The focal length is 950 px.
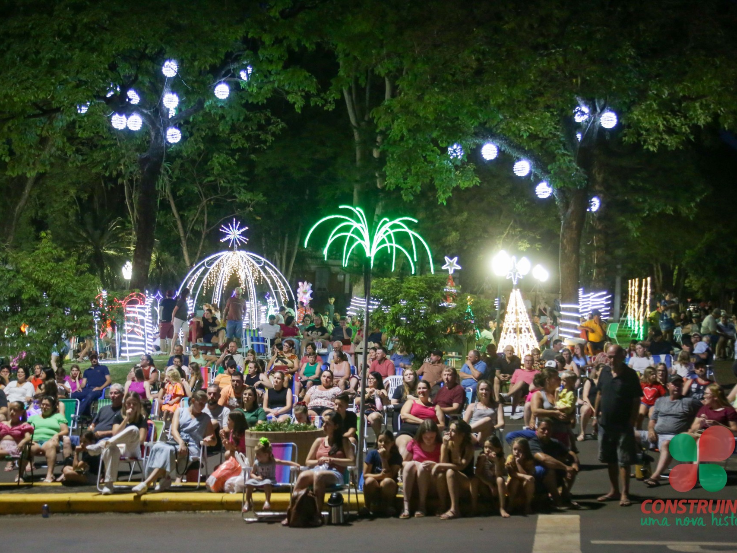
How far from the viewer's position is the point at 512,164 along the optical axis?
3839 centimetres

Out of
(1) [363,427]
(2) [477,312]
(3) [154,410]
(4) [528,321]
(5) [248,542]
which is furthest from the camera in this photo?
(4) [528,321]

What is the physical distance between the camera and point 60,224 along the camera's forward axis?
41979 millimetres

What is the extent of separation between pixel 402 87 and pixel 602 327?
26.2 feet

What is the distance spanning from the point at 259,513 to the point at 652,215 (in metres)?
32.7

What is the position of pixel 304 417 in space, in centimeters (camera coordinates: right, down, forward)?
(-78, 171, 1154)

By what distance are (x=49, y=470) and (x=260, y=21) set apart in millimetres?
14134

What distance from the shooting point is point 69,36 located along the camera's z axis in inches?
843

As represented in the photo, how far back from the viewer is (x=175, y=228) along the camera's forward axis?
44.5 meters

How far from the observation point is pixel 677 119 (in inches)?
984

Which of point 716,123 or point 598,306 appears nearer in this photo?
point 598,306

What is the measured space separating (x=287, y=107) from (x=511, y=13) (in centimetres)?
2206

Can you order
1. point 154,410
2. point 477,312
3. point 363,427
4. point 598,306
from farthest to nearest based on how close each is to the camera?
point 598,306, point 477,312, point 154,410, point 363,427

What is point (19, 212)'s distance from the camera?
3096cm

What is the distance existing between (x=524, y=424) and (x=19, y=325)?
32.3 feet

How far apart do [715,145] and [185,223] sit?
23.3 m

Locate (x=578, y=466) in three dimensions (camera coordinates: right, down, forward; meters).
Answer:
(2.51, 2.27, 11.28)

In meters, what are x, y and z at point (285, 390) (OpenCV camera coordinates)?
(-1.24, 1.70, 14.11)

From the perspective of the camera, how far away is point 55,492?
10.8 metres

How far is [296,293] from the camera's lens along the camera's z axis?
4747 centimetres

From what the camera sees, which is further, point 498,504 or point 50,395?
point 50,395

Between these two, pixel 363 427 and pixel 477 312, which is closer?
pixel 363 427

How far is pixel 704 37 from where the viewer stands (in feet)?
69.0
